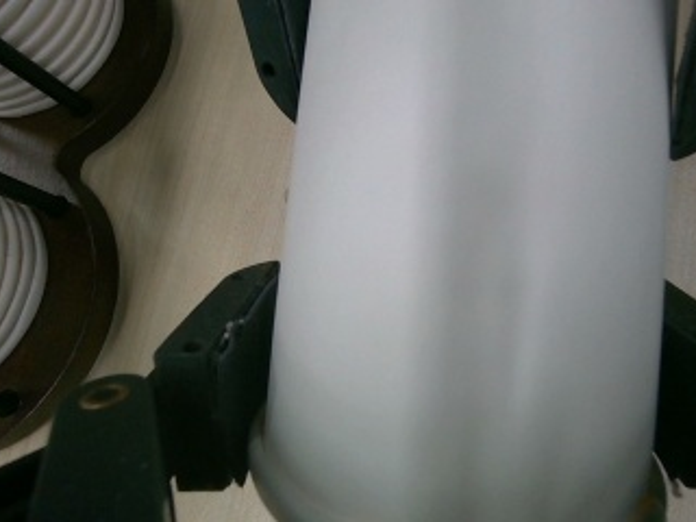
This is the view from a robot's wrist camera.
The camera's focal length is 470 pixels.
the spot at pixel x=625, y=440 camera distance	2 in
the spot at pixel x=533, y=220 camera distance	2 in
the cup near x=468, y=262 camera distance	2 in
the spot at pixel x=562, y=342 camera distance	2 in
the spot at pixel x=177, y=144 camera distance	7 in
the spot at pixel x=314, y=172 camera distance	2 in
